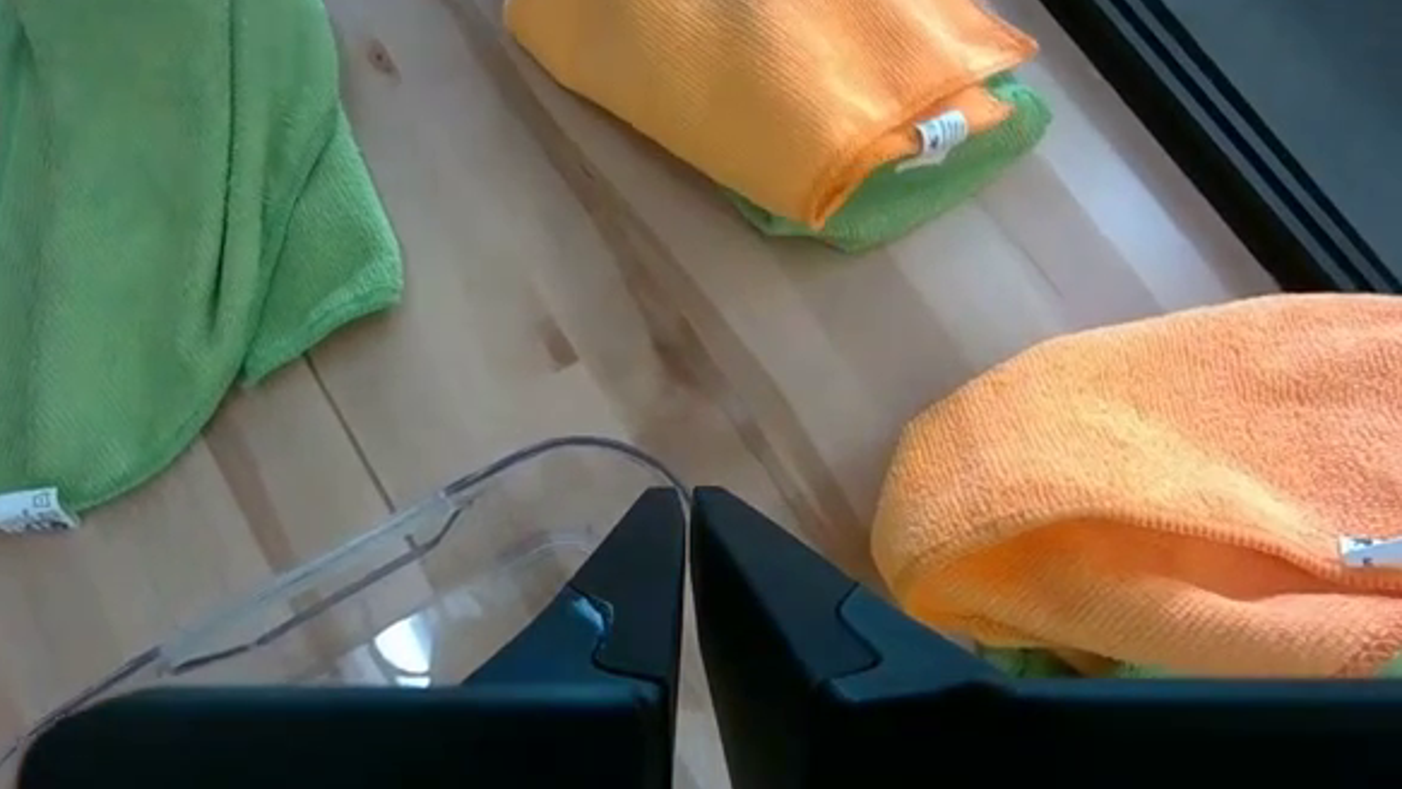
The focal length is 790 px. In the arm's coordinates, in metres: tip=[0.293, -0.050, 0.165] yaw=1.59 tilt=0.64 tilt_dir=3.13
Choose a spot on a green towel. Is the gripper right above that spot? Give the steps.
Green towel: pixel (155, 208)
Going straight down, the gripper lands at: (646, 587)
Gap right in the picture ~ -0.177 m
Gap up in the picture ~ 0.129 m
Picture right, in the arm's axes = (cos(yaw), sin(yaw)) = (cos(1.59), sin(1.59)) = (-0.019, 1.000)
Picture up, in the arm's axes = (-sin(yaw), cos(yaw)) = (-1.000, -0.019)
Move = gap right * picture right + gap up * picture up = -0.177 * (-0.019, 1.000) + 0.129 * (-1.000, -0.019) = (-0.126, -0.179) m
Goal = tip + move = (0.293, -0.050) + (-0.126, -0.179) = (0.167, -0.229) m
Distance to move = sqrt((-0.126)**2 + (-0.179)**2) = 0.219 m
Lined up (within 0.02 m)? 0.219 >= 0.02, so no
